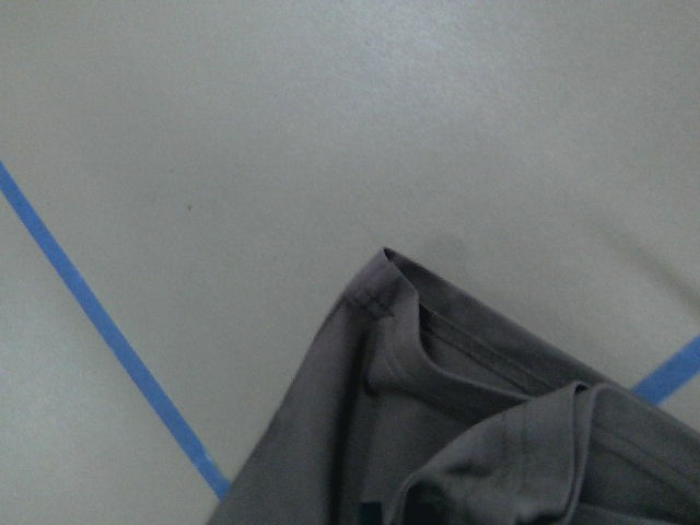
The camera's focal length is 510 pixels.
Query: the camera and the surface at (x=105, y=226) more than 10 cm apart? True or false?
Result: true
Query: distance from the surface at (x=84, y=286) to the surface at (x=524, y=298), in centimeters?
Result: 21.8 cm
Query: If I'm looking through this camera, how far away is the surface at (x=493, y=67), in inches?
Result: 8.3 in
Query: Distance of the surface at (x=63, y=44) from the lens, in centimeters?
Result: 27.3 cm
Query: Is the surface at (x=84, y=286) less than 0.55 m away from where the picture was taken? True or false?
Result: true
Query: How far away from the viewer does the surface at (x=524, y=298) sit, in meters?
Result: 0.201 m
